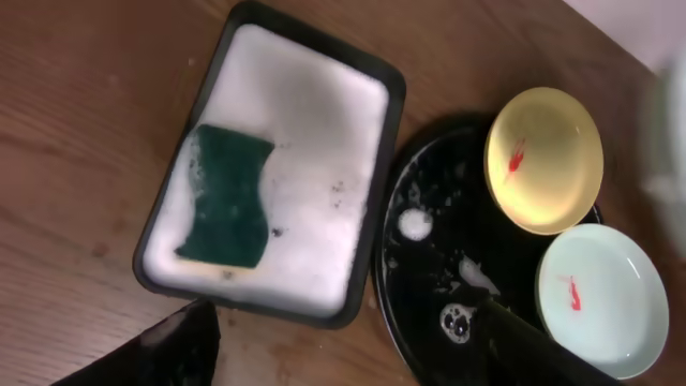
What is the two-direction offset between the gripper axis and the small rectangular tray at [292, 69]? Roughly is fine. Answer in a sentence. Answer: In the gripper's own frame, pointing the fingers straight at the small rectangular tray at [292, 69] calls for a shift of 0.05 m left and 0.03 m up.
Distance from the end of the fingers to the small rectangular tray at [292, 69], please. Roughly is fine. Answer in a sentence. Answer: Measured from the fingertips, the small rectangular tray at [292, 69] is 0.31 m away.
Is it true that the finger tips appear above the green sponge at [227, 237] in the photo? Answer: No.
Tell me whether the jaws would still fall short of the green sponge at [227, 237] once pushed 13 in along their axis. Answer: no
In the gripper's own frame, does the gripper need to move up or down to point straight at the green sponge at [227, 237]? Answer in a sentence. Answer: For pointing at the green sponge at [227, 237], the required vertical shift in the gripper's own frame is down.
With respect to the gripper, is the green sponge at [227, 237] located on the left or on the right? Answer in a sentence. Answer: For alignment with the green sponge at [227, 237], the direction of travel is left.
